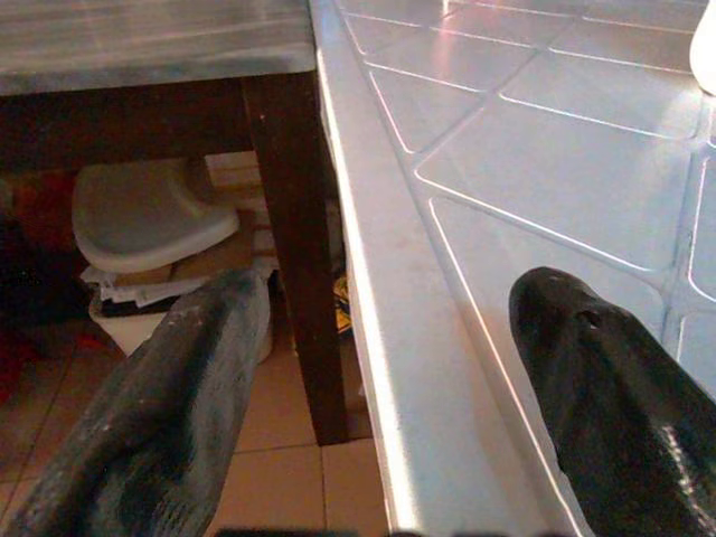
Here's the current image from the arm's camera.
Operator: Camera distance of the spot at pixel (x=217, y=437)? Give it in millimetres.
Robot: 72 millimetres from the camera.
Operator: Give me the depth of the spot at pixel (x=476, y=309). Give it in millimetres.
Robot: I'd estimate 142 millimetres.
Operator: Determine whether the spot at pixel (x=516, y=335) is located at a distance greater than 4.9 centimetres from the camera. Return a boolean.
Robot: true
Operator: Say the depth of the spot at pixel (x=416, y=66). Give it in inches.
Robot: About 12.2 inches.
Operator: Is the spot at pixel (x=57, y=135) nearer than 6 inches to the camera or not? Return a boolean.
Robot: false
